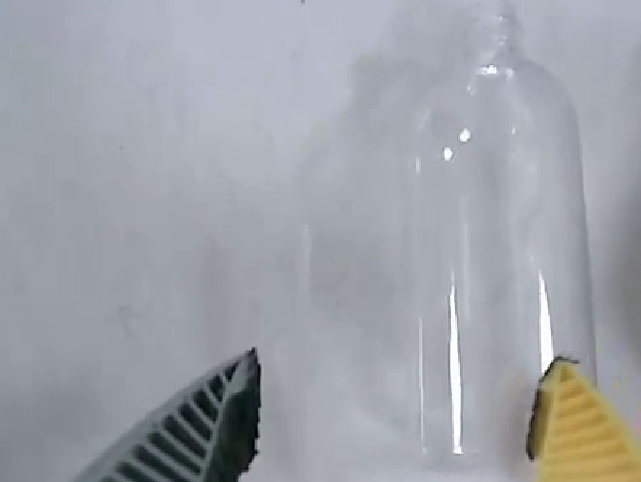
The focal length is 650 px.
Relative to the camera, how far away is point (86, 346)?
163 millimetres

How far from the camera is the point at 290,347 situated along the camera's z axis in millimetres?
166

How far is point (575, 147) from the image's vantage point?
186 millimetres

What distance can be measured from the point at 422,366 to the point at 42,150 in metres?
0.116

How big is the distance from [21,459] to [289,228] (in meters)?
0.087

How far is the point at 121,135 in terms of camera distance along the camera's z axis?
0.585ft

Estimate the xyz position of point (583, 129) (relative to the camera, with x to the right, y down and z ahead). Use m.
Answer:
(0.074, -0.031, 0.187)

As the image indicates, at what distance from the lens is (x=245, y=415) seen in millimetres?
115

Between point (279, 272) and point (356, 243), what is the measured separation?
22mm

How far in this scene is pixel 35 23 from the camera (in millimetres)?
186

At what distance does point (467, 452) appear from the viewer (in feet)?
0.534

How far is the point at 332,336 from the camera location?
0.168 m

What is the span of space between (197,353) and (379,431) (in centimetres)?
5.0

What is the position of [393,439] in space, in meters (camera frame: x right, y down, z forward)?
(0.018, 0.050, 0.162)

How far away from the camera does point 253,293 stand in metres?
0.169

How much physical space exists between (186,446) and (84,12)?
0.136 meters

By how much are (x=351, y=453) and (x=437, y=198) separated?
0.071 m

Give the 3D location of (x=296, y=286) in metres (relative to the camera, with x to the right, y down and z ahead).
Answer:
(-0.006, 0.012, 0.171)
